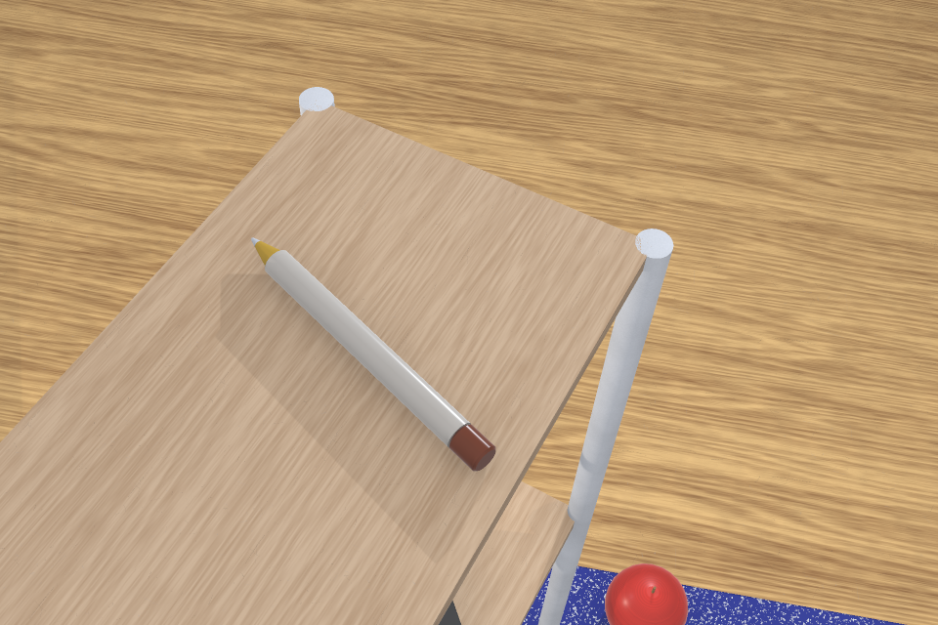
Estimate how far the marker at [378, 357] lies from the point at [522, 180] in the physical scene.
1903 millimetres.
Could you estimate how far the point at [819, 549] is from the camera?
1833 millimetres.
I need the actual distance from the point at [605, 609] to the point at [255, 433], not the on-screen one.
611 millimetres.
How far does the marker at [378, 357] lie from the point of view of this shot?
430 millimetres.
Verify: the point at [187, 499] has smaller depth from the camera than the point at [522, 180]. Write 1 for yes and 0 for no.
1
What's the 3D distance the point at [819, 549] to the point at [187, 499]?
1629 millimetres.
